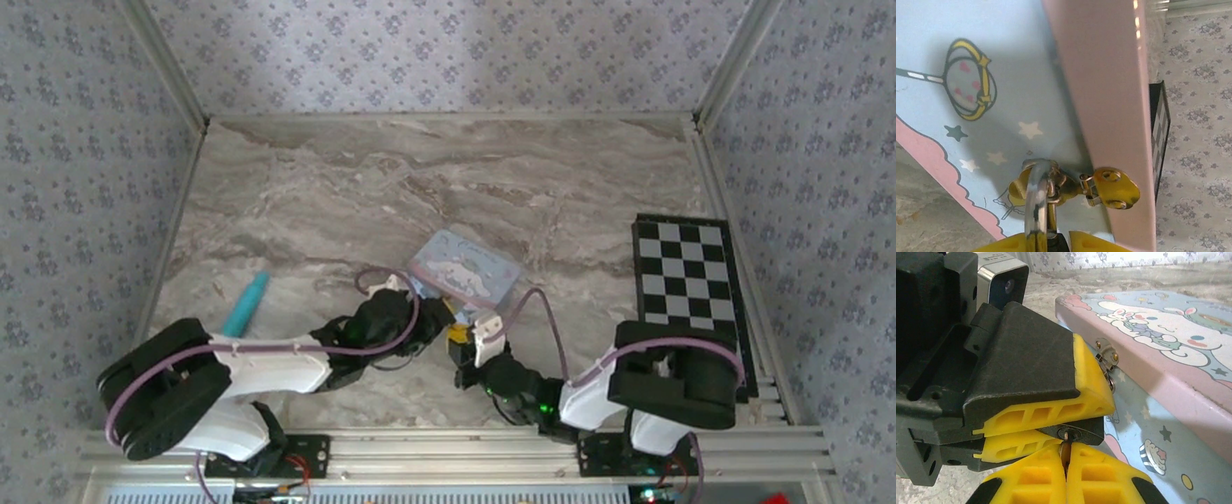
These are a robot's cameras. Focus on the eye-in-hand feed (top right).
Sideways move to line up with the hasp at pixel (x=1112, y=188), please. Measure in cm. right 2.1
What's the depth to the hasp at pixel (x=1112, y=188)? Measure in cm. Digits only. 8.3
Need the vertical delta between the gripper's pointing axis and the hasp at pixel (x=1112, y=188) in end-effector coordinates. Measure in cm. up 2.4
